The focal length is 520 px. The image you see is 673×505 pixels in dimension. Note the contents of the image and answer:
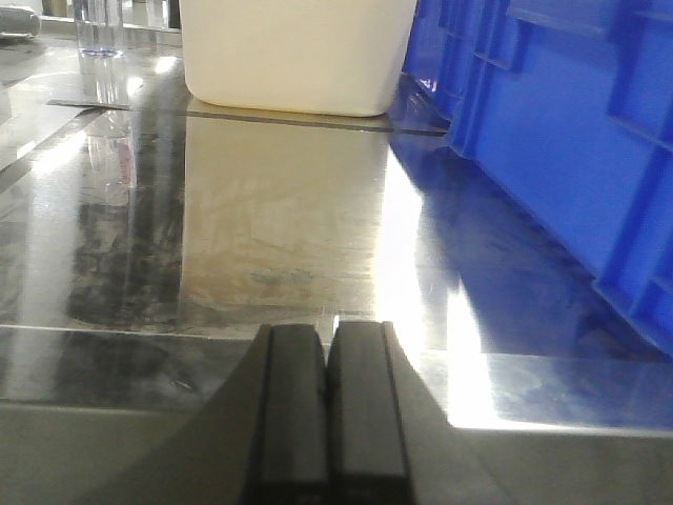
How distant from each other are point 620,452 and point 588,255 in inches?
5.70

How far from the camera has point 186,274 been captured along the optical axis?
26.1 cm

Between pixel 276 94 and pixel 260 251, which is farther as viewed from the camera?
pixel 276 94

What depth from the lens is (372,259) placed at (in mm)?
292

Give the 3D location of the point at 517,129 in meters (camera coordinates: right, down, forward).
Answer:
(0.135, -0.070, 0.369)

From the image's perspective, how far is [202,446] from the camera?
7.1 cm

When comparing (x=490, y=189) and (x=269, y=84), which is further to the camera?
(x=269, y=84)

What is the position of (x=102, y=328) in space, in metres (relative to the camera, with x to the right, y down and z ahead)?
(-0.093, 0.041, 0.217)

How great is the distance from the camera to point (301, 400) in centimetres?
8.2

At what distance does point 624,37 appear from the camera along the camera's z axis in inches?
10.18

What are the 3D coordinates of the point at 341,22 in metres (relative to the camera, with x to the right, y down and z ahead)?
(0.014, -0.195, 0.491)

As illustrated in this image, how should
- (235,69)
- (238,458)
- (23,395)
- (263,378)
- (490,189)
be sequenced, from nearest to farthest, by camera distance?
(238,458) → (263,378) → (23,395) → (490,189) → (235,69)

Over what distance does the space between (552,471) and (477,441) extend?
0.027 meters

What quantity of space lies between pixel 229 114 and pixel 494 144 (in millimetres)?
257

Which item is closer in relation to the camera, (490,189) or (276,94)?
(490,189)

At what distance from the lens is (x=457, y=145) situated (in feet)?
1.524

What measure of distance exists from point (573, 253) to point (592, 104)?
0.085m

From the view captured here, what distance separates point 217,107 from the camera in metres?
0.533

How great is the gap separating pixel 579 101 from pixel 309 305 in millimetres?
193

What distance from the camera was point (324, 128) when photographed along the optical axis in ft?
1.653

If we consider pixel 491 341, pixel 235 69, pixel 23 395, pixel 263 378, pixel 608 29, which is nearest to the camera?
pixel 263 378

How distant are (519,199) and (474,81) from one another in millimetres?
120

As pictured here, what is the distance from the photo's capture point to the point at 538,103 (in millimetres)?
341
